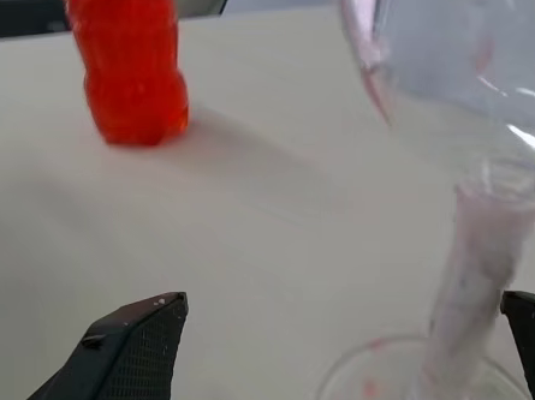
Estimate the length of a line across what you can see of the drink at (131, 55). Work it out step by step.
Real size: about 5.4 cm
Opposite edges: (83, 62), (177, 49)
Size in the image = sqrt((177 - 83)^2 + (62 - 49)^2) = 95 px
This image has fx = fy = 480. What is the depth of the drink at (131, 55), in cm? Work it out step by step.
Depth = focal length * real size / size in the image = 480 * 5.4 / 95 = 27.3 cm
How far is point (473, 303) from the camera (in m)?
0.10
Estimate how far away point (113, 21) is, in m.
0.25
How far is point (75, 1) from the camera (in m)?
0.25
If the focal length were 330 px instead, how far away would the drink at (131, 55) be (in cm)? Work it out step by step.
Depth = focal length * real size / size in the image = 330 * 5.4 / 95 = 18.8 cm
